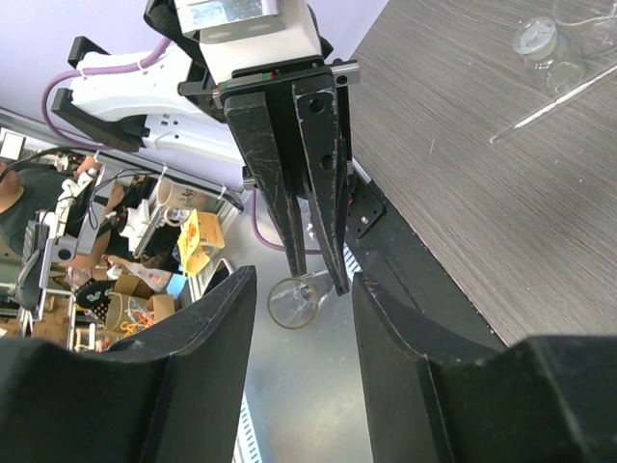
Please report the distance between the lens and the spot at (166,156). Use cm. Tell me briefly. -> It's about 82.0 cm away.
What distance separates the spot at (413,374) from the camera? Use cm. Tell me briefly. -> Looks like 6.1 cm.
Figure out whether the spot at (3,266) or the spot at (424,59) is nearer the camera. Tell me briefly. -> Going with the spot at (424,59).
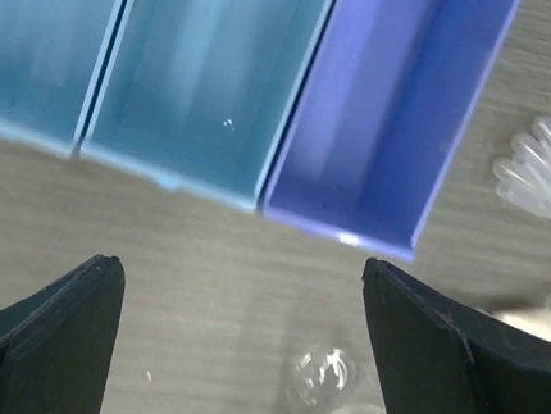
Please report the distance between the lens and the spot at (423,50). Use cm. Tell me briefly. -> It's about 27.8 cm away.
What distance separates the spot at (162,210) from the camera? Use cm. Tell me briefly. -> Looks like 28.3 cm.
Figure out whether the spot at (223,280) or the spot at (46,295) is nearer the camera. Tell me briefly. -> Going with the spot at (46,295).
